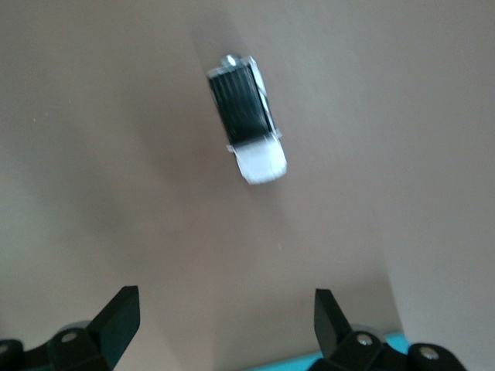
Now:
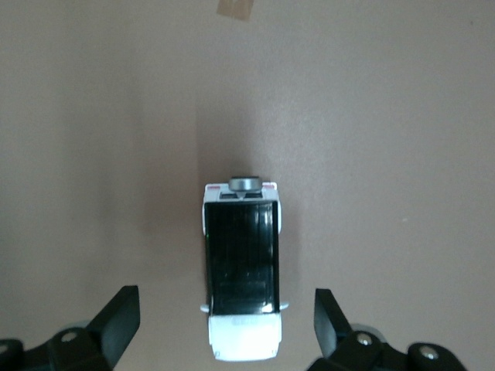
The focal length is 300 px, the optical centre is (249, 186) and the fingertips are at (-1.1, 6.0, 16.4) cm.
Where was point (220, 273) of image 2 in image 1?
[230, 118]
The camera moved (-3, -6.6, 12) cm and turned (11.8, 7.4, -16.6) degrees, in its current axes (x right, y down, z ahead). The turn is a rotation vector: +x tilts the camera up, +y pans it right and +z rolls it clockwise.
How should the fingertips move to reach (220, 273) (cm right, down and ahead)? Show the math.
Same point in image 1: (230, 118)
Lens distortion: small
Without the rotation = (230, 118) rotated by (-11.8, -7.4, 16.6) degrees = (203, 172)
Parallax in y = 172 - 273 = -101 px
Pixels from centre = 172 - 186 = -14 px
Depth = (focal length * move down - pixels from centre * move ahead) / parallax = (300 * (-6.6) - (-14) * 12) / (-101) = (-1980 - (-168)) / (-101) = -1812 / (-101) = 17.9 cm
Right of the camera = (x - centre x) * depth / focal length = (220 - 249) * 17.9 / 300 = -1.7 cm
Down from the camera = (y - centre y) * depth / focal length = (273 - 186) * 17.9 / 300 = 5.2 cm
Offset = (right, down, depth) - fingertips = (-1.7, 5.2, 17.9) - (-1.1, 6.0, 16.4) = (-0.6, -0.8, 1.5) cm
Would the fingertips close on that exact spot? no
